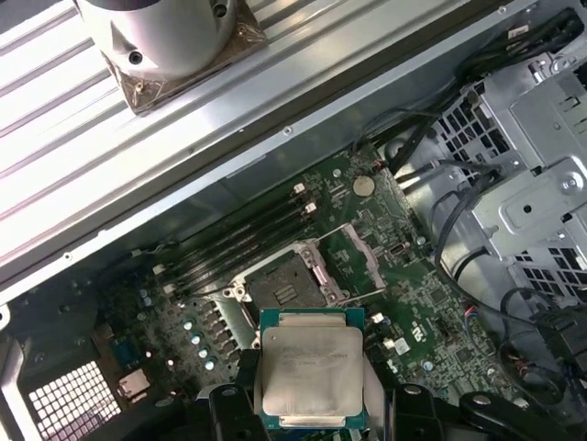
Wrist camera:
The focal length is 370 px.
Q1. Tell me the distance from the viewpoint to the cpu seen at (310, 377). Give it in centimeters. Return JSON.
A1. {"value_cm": 15.3}

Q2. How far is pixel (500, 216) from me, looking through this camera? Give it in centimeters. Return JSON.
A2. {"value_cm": 25.9}

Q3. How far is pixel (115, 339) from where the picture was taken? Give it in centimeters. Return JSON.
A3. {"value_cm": 33.4}

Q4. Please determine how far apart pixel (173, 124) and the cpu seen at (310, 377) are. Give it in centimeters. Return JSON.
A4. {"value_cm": 31.0}

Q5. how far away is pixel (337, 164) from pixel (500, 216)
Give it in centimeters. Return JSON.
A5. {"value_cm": 14.7}

